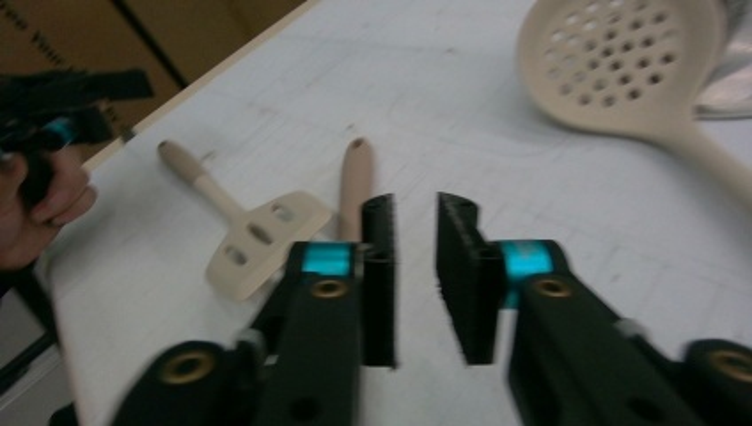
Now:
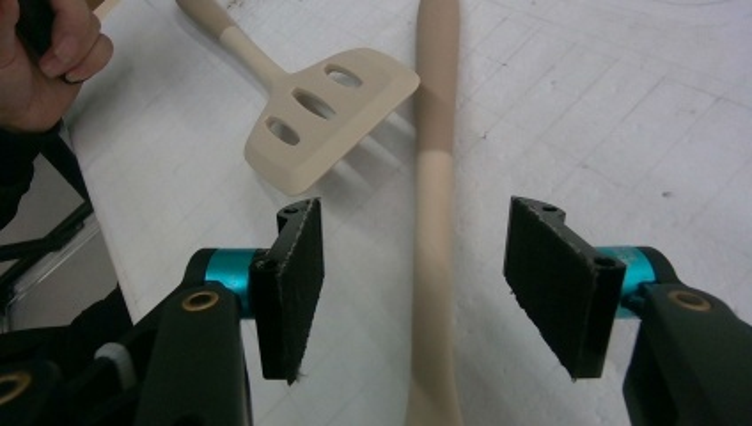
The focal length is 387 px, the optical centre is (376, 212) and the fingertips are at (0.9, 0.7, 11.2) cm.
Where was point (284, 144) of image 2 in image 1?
[235, 265]
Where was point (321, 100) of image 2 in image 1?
[266, 231]
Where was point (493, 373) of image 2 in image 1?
out of view
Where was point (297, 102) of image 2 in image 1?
[249, 232]
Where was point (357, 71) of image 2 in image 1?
[293, 209]
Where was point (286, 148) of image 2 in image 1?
[236, 268]
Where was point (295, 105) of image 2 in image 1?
[247, 235]
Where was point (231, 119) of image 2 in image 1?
[197, 249]
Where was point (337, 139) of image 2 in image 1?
[273, 259]
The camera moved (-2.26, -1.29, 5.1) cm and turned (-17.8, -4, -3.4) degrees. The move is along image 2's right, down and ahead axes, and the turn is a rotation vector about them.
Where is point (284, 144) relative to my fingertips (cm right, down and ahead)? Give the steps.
Match in image 1: (235, 265)
Lens distortion: small
Corrected for the turn = (235, 265) rotated by (17.8, 4, 3.4) degrees = (265, 136)
Parallax in x = 265 - 284 = -19 px
Pixels from centre = 265 - 376 = -111 px
Depth = (focal length * move right - pixels from centre * move ahead) / parallax = (387 * (-2.26) - (-111) * 5.1) / (-19) = (-874.62 - (-566.1)) / (-19) = -308.52 / (-19) = 16.2 cm
Right of the camera = (x - centre x) * depth / focal length = (284 - 376) * 16.2 / 387 = -3.9 cm
Down from the camera = (y - centre y) * depth / focal length = (144 - 212) * 16.2 / 387 = -2.8 cm
From the fingertips = (right, down, depth) - fingertips = (-3.9, -2.8, 16.2) - (0.9, 0.7, 11.2) = (-4.8, -3.5, 5.0) cm
Would the fingertips close on that exact spot? no
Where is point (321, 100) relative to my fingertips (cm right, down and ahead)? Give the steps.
Match in image 1: (266, 231)
Lens distortion: small
Corrected for the turn = (266, 231) rotated by (17.8, 4, 3.4) degrees = (294, 103)
Parallax in x = 294 - 321 = -27 px
Pixels from centre = 294 - 376 = -82 px
Depth = (focal length * move right - pixels from centre * move ahead) / parallax = (387 * (-2.26) - (-82) * 5.1) / (-27) = (-874.62 - (-418.2)) / (-27) = -456.42 / (-27) = 16.9 cm
Right of the camera = (x - centre x) * depth / focal length = (321 - 376) * 16.9 / 387 = -2.4 cm
Down from the camera = (y - centre y) * depth / focal length = (100 - 212) * 16.9 / 387 = -4.9 cm
From the fingertips = (right, down, depth) - fingertips = (-2.4, -4.9, 16.9) - (0.9, 0.7, 11.2) = (-3.3, -5.6, 5.7) cm
Would the fingertips close on that exact spot? no
